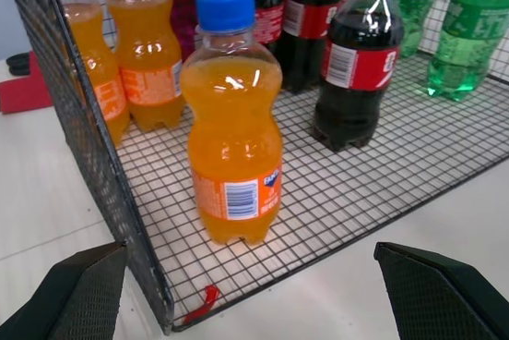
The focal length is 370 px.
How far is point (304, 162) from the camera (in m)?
0.342
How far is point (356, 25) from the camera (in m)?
0.276
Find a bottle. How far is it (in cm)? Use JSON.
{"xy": [231, 76], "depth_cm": 18.9}
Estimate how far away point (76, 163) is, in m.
0.353
